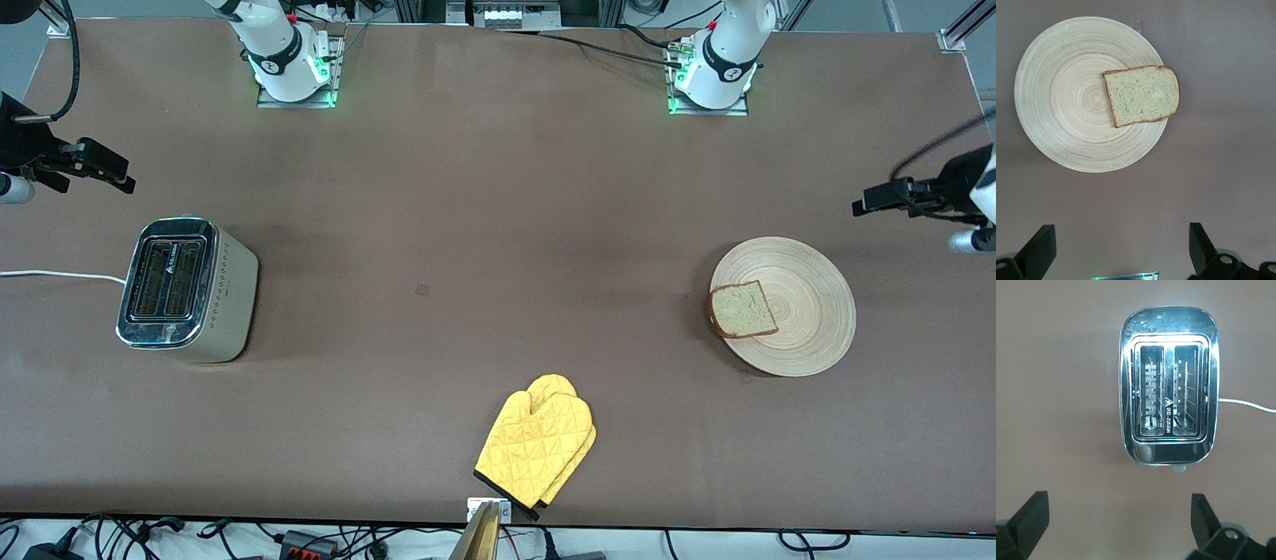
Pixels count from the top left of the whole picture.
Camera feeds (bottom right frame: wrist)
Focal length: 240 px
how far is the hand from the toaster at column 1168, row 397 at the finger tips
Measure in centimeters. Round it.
24 cm
